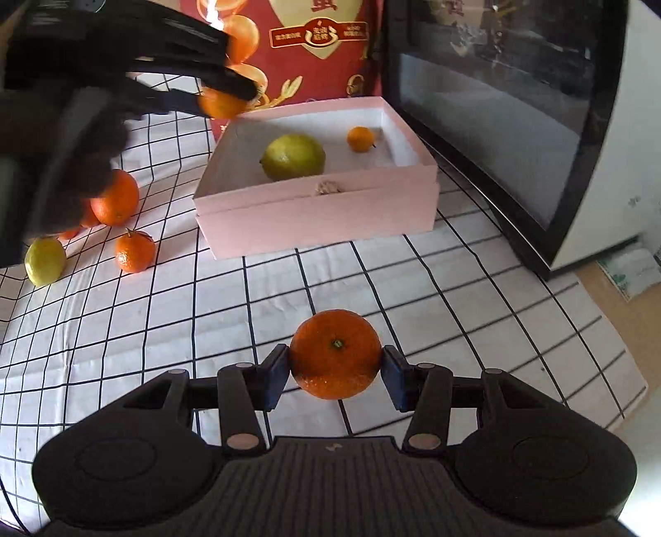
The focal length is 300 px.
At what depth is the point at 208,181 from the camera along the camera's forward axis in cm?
24.9

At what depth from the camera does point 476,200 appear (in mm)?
295

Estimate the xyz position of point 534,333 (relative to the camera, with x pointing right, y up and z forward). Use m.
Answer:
(0.149, -0.042, 0.190)

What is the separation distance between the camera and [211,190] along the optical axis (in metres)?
0.250

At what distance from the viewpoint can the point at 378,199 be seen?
0.768ft

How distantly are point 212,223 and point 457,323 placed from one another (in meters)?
0.201

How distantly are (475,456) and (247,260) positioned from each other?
0.800 feet

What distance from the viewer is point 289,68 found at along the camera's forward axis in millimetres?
314

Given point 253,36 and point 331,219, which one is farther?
point 253,36

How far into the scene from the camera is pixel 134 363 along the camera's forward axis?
201mm

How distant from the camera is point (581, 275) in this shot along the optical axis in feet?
0.711

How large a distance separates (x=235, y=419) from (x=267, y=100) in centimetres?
38.6

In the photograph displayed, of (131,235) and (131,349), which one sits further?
(131,235)

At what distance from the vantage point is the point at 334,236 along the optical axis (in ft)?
0.849

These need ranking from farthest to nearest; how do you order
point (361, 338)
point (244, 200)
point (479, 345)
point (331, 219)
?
point (331, 219) → point (244, 200) → point (479, 345) → point (361, 338)

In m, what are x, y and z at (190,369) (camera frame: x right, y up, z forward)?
(-0.104, -0.066, 0.198)

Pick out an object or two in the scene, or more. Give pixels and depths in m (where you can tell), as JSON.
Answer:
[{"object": "glass-sided computer case", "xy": [495, 124]}, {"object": "tangerine", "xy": [135, 252], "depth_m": 0.249}, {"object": "lemon", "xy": [294, 156], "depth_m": 0.281}]

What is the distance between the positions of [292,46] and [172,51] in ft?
0.780
